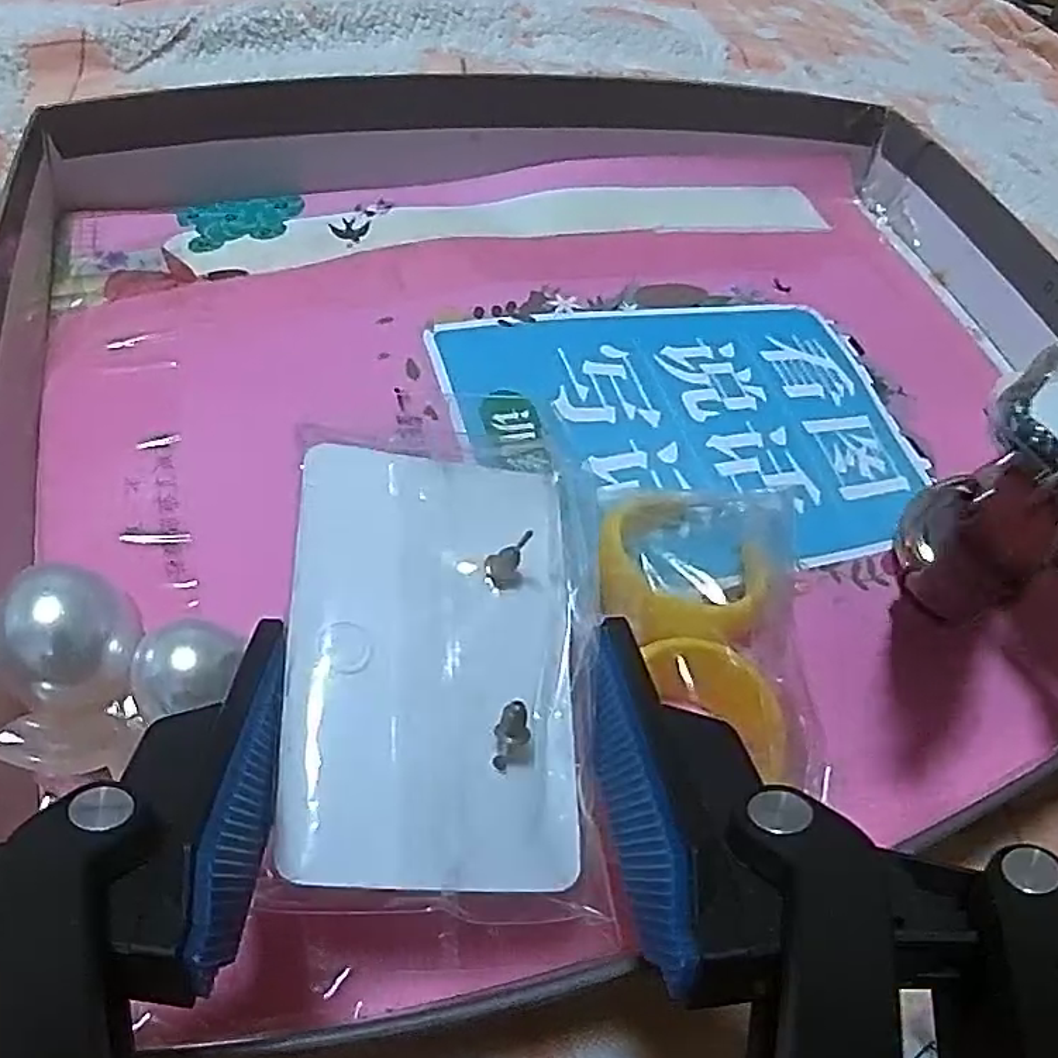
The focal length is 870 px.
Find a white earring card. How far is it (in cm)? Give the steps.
Position in the image: (428, 688)
Edge pixels: (288, 662), (569, 682)
Size in the image = sqrt((569 - 288)**2 + (682 - 662)**2) = 282 px
Real size ~ 3.9 cm
Distance = focal length * real size / size in the image = 870 * 3.9 / 282 = 12.0 cm
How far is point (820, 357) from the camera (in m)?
0.228
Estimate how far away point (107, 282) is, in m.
0.220
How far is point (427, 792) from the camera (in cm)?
10.3
